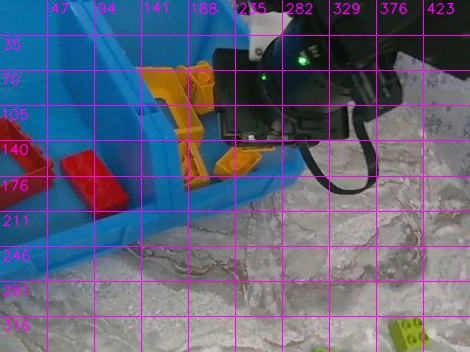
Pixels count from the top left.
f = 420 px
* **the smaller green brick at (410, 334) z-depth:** 17.0 inches
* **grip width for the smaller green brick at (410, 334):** 1.4 inches
